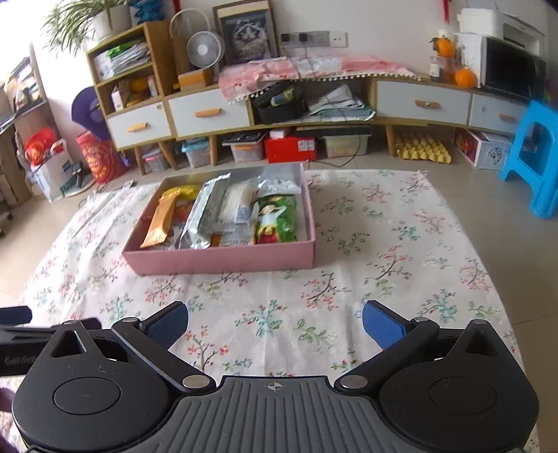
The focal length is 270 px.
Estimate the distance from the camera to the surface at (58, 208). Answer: Looking through the camera, the surface at (58, 208) is about 52.6 inches away.
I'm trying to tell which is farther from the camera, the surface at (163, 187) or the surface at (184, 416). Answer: Of the surface at (163, 187) and the surface at (184, 416), the one sitting further away is the surface at (163, 187).
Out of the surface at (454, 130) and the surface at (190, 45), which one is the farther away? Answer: Ranking the surface at (454, 130) and the surface at (190, 45) by depth, the farther comes out as the surface at (454, 130).
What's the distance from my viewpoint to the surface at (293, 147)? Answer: In this image, the depth of the surface at (293, 147) is roughly 46.9 inches.
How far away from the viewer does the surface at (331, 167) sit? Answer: The camera sees the surface at (331, 167) at a depth of 45.5 inches.
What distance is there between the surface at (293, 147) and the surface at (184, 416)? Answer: Taking depth into account, the surface at (293, 147) and the surface at (184, 416) are 48.0 inches apart.
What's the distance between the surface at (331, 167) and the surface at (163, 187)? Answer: A string stretched from the surface at (331, 167) to the surface at (163, 187) would measure 33.7 inches.
